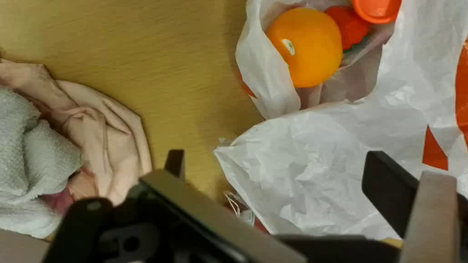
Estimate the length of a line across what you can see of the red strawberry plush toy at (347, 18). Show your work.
Actual size ~ 4.1 cm
Edges: (342, 6), (359, 42)
Apparent size = sqrt((359 - 342)**2 + (42 - 6)**2) = 40 px
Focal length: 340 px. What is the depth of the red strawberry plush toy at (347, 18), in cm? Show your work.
Distance = focal length * actual size / apparent size = 340 * 4.1 / 40 = 34.8 cm
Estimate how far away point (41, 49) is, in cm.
41.1
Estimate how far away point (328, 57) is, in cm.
31.4
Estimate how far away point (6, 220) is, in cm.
38.8
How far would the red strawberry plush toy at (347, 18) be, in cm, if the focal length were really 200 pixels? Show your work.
Distance = focal length * actual size / apparent size = 200 * 4.1 / 40 = 20.5 cm
